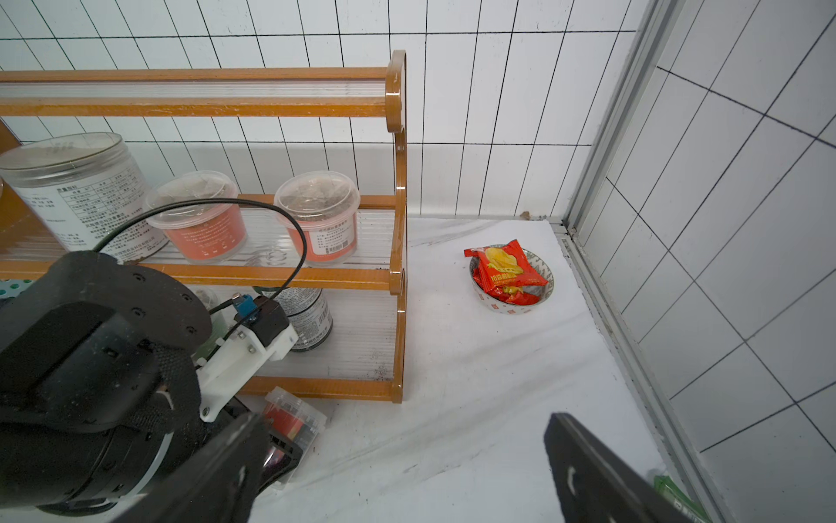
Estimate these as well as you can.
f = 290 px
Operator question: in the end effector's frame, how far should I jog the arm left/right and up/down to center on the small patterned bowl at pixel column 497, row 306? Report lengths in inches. 4.8 inches to the right / 5.6 inches down
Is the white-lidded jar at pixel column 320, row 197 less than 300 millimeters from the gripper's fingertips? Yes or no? Yes
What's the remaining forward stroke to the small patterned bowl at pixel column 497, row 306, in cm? ~27.3 centimeters
